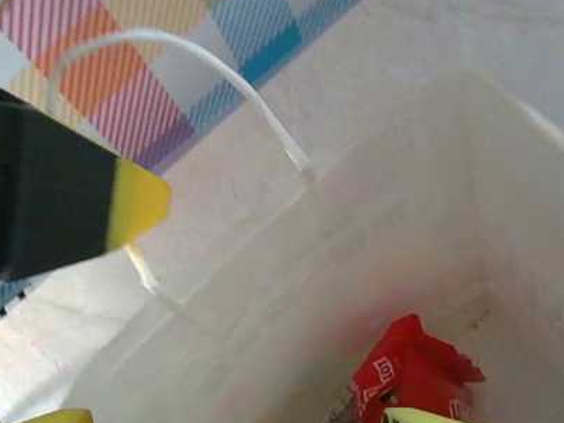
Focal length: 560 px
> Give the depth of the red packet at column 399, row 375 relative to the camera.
Depth: 0.303 meters.
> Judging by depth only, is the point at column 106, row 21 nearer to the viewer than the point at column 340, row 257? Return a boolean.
false
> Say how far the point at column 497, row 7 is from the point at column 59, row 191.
About 0.519 meters, straight-line.
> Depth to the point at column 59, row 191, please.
Depth: 0.182 meters.
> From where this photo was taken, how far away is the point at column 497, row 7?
I'd say 0.570 meters.
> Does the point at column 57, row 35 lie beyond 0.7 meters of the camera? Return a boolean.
false
